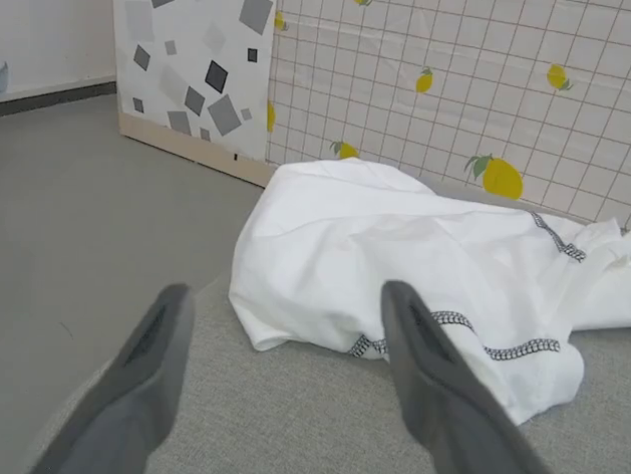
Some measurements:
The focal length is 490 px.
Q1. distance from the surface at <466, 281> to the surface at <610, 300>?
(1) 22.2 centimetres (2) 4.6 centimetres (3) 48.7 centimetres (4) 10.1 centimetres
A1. 4

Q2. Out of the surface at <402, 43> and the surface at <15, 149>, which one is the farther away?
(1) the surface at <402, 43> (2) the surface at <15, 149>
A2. 2

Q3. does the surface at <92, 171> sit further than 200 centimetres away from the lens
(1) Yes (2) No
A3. 2

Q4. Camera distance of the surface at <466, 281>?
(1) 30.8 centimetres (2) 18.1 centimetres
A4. 1

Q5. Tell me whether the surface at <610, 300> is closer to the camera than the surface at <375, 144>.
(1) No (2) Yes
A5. 2

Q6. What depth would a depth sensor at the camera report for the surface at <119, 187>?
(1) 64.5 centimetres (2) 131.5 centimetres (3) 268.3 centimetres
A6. 2

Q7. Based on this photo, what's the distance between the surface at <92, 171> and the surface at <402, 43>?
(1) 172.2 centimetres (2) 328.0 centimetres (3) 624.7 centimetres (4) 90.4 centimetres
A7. 4

